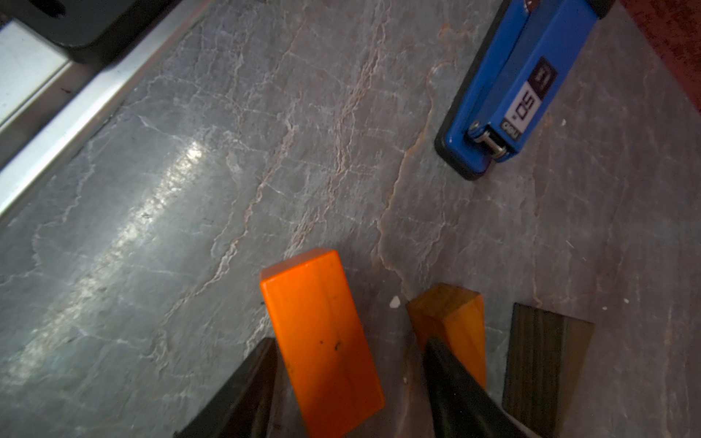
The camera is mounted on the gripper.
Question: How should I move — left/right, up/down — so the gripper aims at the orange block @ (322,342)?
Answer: Jog 1.0 cm to the left and 0.6 cm up.

